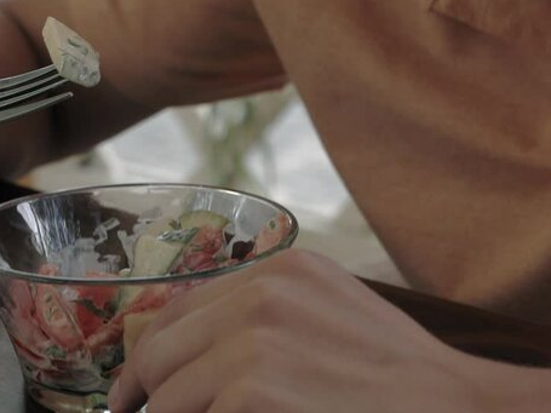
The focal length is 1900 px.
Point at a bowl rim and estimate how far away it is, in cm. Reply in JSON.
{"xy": [120, 280], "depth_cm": 66.7}
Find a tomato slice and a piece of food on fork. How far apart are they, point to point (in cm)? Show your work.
Tomato slice: at (56, 317), depth ≈ 68.6 cm
Piece of food on fork: at (72, 53), depth ≈ 74.0 cm
Difference in the image plane ≈ 10.0 cm
Depth difference = 74.0 - 68.6 = 5.4 cm
Total distance = √(difference in the image plane² + depth difference²) = √(10.0² + 5.4²) = 11.4 cm
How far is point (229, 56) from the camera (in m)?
1.111
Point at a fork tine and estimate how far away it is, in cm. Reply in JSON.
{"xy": [15, 112], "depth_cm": 78.8}
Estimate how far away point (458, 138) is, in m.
0.932
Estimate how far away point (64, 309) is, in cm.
68.2
